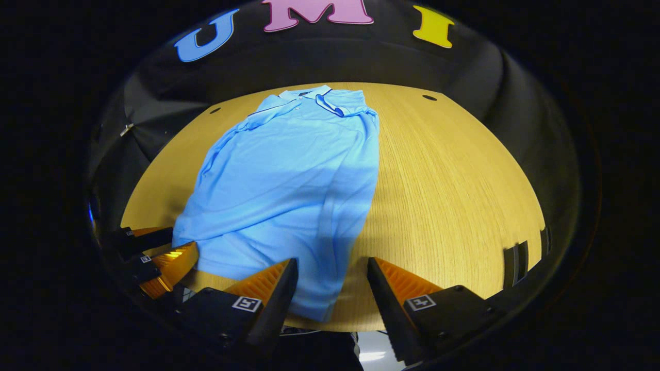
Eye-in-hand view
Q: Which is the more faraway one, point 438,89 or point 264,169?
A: Point 438,89.
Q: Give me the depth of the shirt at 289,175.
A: That's 21.2 cm.
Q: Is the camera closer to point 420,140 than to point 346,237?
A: Nope.
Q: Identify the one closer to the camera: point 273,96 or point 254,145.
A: point 254,145
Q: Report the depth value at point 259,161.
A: That's 23.8 cm.
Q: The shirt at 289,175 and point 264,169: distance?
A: Roughly 4.6 cm in a straight line.
